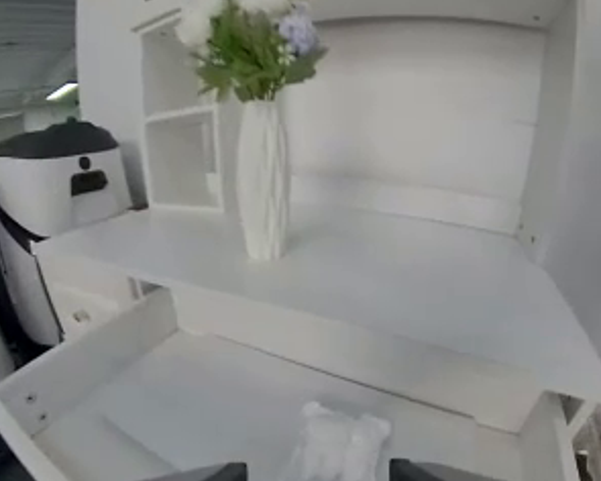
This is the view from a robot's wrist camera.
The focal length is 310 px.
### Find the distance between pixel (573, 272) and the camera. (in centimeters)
51.6

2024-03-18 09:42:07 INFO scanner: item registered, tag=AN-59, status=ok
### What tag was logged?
AN-59

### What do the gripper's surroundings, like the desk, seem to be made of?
White-painted wood or board

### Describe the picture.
A white desk with cubbyholes holds a tall white vase of flowers, above an open drawer with a whitish, plastic-looking item in it, and two dark gripper tips show at the bottom edge.

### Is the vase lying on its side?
No, it's upright.

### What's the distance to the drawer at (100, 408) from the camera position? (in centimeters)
30.5

